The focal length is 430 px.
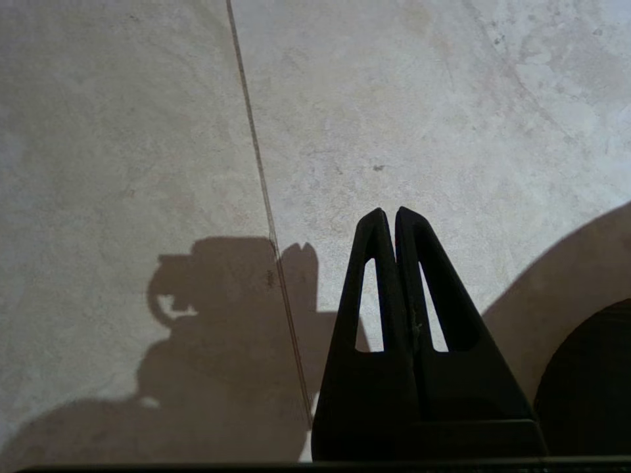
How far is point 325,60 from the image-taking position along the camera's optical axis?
283 millimetres

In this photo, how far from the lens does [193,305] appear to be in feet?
0.873

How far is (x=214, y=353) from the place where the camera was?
0.264 metres

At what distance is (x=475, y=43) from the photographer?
0.287 meters

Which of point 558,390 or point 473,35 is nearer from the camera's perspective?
point 558,390

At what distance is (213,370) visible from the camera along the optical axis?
0.263 meters

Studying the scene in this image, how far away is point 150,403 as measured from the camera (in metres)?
0.260

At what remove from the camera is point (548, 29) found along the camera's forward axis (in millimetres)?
289

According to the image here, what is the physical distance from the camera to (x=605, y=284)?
273mm

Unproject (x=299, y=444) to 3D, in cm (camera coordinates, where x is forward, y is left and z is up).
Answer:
(25.9, 0.9, -12.7)

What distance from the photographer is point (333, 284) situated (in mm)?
270

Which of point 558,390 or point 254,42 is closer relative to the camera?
point 558,390

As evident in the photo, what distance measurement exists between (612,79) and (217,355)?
0.328 m

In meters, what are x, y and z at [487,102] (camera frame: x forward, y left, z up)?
(0.283, -0.118, 0.091)

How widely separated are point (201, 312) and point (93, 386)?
0.074 m

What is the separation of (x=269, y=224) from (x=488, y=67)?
0.604 ft

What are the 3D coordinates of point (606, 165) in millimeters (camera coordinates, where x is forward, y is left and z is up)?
(281, -203, 50)

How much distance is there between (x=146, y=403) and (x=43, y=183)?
14.5cm

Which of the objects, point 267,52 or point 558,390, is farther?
point 267,52

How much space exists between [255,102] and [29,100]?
134mm

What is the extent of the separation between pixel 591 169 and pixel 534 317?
0.367 ft
